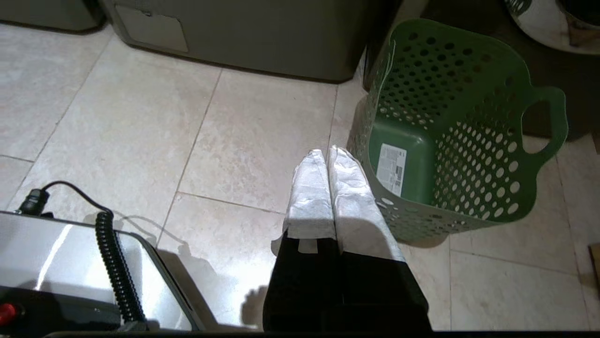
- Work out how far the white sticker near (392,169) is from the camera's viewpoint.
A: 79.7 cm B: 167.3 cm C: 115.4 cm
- A
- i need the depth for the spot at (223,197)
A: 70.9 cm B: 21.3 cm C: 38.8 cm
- A
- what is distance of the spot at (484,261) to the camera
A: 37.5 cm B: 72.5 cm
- B
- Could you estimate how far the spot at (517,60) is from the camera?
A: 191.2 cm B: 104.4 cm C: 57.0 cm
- C
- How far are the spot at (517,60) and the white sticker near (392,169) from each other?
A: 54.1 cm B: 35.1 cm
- B
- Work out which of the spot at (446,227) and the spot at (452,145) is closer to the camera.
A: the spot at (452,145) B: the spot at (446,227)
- B
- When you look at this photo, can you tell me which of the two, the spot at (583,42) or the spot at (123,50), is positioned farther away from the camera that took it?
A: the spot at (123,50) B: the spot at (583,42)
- A
